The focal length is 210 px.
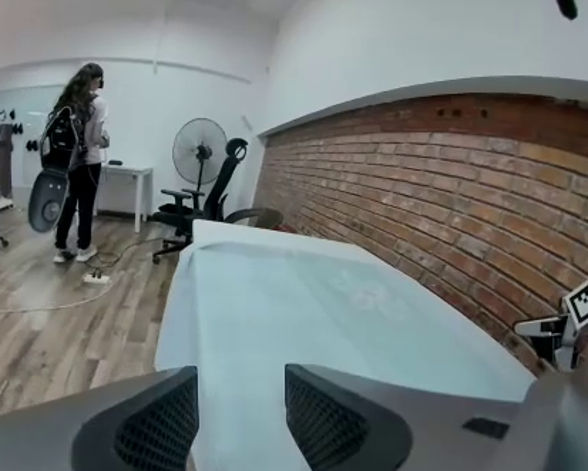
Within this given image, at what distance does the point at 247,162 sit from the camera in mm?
2906

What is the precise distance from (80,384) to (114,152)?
279.2 centimetres

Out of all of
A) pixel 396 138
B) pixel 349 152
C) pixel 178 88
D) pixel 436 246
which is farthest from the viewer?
pixel 178 88

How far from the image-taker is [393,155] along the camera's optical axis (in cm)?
103.7

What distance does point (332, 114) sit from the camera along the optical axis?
1.446 metres

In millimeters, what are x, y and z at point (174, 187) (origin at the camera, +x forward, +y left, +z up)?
(2607, 1581, 699)

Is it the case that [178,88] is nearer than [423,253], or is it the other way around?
[423,253]

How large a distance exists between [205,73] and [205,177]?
4.585ft

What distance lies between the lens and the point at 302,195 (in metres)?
1.793

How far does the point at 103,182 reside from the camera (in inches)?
85.41

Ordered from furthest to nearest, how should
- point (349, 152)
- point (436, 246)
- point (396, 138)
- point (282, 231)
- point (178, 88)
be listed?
point (178, 88) → point (282, 231) → point (349, 152) → point (396, 138) → point (436, 246)

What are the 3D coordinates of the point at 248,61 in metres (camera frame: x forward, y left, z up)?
(2.490, 0.486, 2.352)

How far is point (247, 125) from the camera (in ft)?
9.100

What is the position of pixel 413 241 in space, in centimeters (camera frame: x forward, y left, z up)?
(88.5, -50.1, -1.5)

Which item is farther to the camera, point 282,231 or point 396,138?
point 282,231

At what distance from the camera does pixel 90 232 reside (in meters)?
1.315

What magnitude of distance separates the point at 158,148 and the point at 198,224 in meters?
2.596

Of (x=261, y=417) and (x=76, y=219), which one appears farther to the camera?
(x=76, y=219)

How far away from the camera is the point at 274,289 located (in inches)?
12.85

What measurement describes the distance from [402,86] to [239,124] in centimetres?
239.5

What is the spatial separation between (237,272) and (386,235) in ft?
2.811

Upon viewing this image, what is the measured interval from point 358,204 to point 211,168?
80.07 inches

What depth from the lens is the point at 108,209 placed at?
7.575 ft
